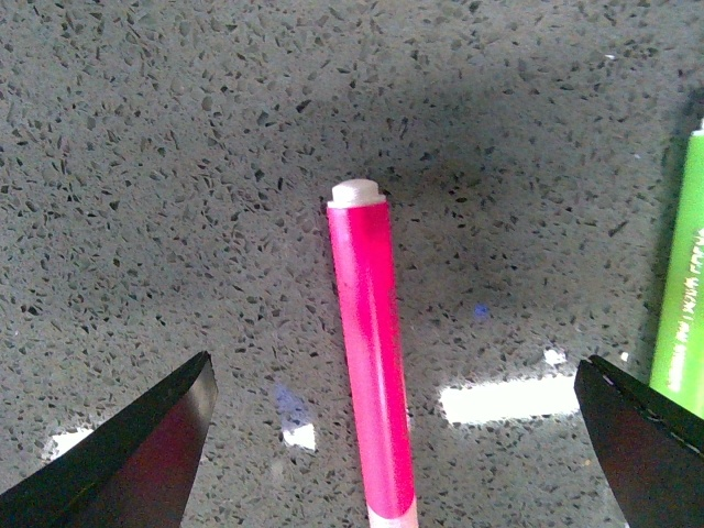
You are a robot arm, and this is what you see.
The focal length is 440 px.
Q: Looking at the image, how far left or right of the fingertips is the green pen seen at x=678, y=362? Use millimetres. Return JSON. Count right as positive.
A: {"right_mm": 82}
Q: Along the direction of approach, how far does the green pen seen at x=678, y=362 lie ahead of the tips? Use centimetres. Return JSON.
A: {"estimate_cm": 1.5}
